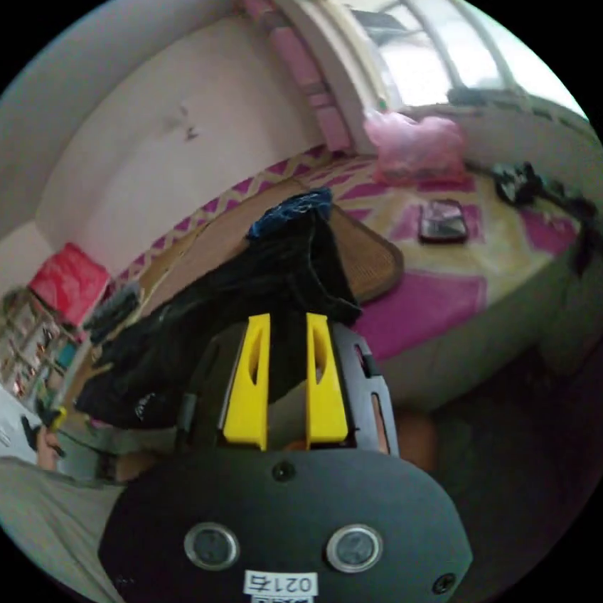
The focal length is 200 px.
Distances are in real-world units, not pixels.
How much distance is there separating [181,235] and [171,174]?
0.79 meters

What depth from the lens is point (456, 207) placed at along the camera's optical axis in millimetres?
394

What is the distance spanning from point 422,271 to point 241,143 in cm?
240.9

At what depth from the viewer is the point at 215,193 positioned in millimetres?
2073

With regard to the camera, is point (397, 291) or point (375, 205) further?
point (375, 205)

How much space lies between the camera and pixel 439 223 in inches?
14.82

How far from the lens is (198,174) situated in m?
1.92

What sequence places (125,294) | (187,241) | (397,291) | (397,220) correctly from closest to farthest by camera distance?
(397,291) < (397,220) < (125,294) < (187,241)

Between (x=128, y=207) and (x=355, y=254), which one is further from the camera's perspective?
(x=128, y=207)

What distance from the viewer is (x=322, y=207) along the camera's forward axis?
2.064 feet

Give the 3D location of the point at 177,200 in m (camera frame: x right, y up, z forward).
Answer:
(-1.491, 1.272, 2.034)

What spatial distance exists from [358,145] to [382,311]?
1.97 m

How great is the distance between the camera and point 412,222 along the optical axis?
444 mm

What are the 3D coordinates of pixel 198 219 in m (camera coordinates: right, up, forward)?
(-1.263, 1.039, 2.209)

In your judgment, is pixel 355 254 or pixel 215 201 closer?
pixel 355 254

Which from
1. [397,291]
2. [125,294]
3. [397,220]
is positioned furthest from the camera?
[125,294]

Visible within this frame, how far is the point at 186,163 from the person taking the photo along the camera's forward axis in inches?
71.55

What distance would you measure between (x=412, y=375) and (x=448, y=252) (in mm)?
241

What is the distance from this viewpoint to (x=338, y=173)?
48.20 inches

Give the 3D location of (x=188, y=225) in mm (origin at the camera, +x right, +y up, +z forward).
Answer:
(-1417, 984, 2233)

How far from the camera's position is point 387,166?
0.69 m

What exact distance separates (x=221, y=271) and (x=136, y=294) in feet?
2.23

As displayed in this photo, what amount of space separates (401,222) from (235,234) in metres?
0.83
